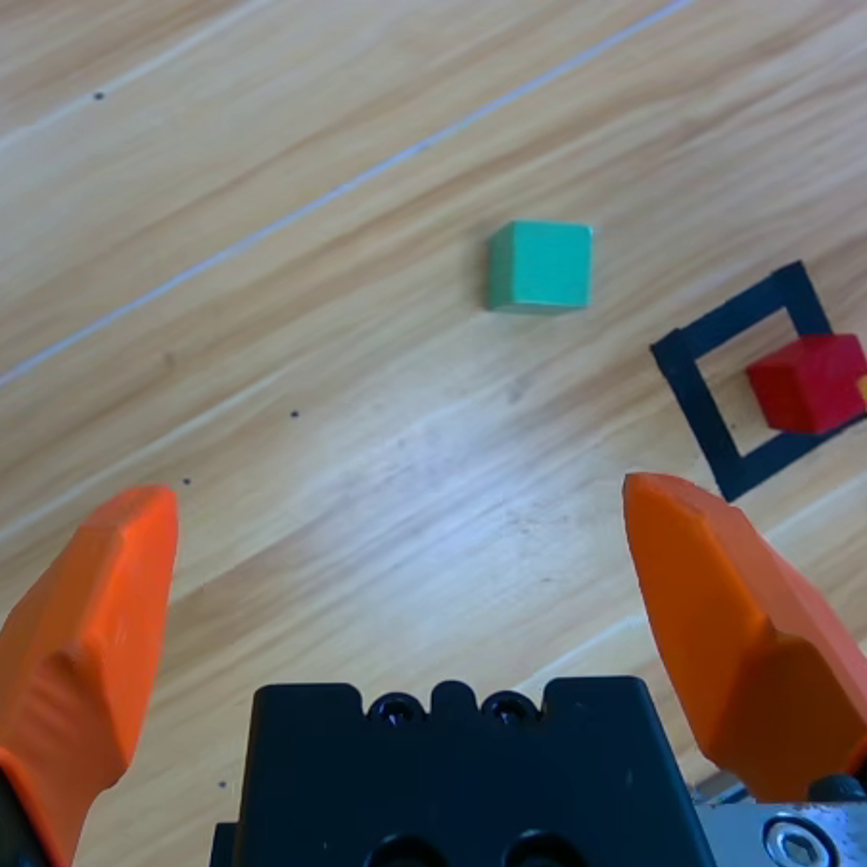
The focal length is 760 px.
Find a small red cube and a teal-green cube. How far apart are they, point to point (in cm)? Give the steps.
Small red cube: pixel (806, 384), depth ≈ 38.6 cm
Teal-green cube: pixel (538, 257), depth ≈ 36.5 cm
Gap across the image ≈ 15.6 cm
Depth gap = 38.6 − 36.5 = 2.1 cm
Straight-line distance = √(gap across the image² + depth gap²) = √(15.6² + 2.1²) = 15.7 cm
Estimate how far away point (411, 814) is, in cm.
6.7
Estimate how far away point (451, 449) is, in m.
0.410
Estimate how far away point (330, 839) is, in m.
0.065
